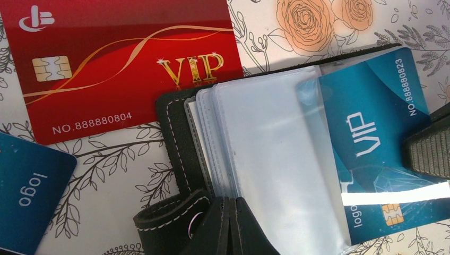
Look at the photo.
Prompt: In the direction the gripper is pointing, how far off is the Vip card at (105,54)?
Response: 20 mm

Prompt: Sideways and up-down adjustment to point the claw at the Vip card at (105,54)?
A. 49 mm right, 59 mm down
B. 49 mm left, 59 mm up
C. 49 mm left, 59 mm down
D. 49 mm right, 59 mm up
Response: B. 49 mm left, 59 mm up

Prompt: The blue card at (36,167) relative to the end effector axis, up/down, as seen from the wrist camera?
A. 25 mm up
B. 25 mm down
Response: A. 25 mm up

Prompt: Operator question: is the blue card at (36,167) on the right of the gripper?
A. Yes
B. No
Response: B. No

